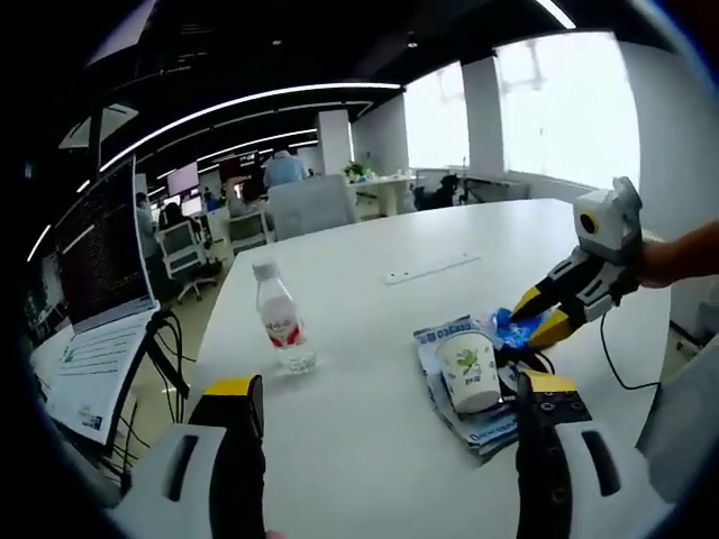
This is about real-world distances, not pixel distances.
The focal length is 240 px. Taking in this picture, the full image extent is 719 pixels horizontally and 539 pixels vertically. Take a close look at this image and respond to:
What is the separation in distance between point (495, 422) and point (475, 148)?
3373 millimetres

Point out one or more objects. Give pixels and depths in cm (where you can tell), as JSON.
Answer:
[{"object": "white power strip", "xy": [427, 267], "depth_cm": 60.3}, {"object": "water bottle", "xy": [279, 320]}, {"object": "blue bag", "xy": [508, 327]}, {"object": "blue-and-white packet", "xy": [449, 418], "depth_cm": 23.0}, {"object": "open laptop", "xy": [96, 303]}, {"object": "paper cup", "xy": [469, 371], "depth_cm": 22.4}]

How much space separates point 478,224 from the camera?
0.926m

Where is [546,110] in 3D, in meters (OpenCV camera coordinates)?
(1.766, -1.784, 1.613)

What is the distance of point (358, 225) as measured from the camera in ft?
3.452

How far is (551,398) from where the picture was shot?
0.066 m

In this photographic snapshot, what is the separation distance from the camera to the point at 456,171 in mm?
3186

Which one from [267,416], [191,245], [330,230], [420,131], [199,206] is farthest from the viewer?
[420,131]

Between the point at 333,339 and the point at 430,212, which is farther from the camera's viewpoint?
the point at 430,212

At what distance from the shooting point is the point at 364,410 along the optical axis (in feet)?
0.867

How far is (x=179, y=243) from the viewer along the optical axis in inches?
74.20

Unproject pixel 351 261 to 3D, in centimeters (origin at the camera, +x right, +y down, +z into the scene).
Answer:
(-9.1, -4.5, 69.1)

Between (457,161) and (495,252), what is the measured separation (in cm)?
314.9

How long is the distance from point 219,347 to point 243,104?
4.923m

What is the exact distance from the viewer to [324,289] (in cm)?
55.6

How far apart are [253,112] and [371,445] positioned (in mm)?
5568

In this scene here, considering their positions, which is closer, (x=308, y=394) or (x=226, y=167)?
(x=308, y=394)

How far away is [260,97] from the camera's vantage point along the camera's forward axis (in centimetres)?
264.8
